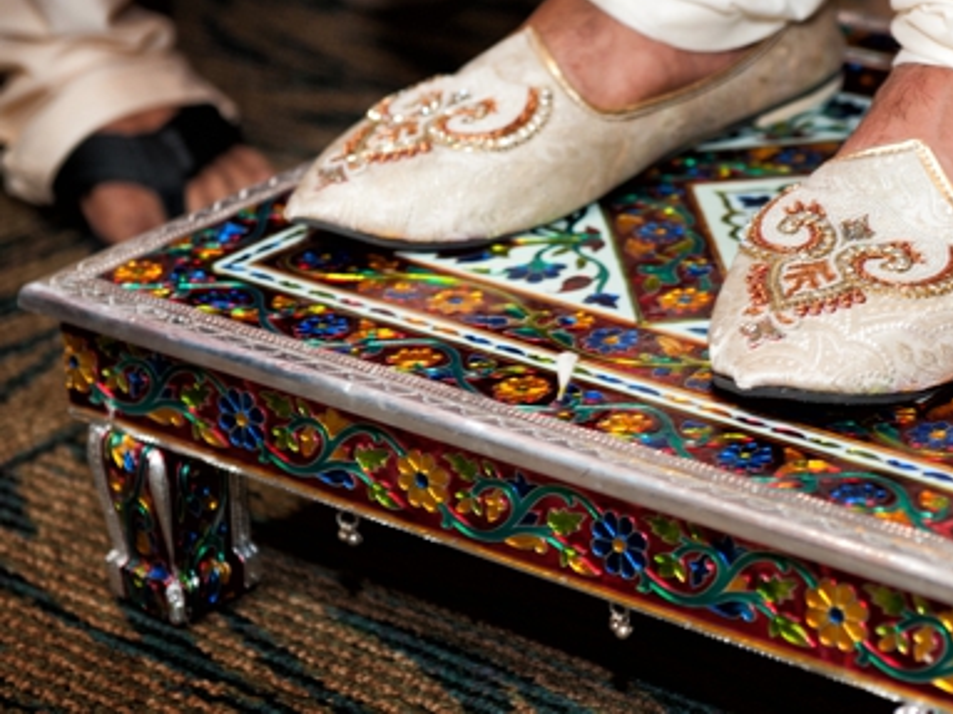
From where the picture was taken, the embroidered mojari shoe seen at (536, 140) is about 3.9 ft away.
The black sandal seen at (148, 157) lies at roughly 4.8 ft from the camera.
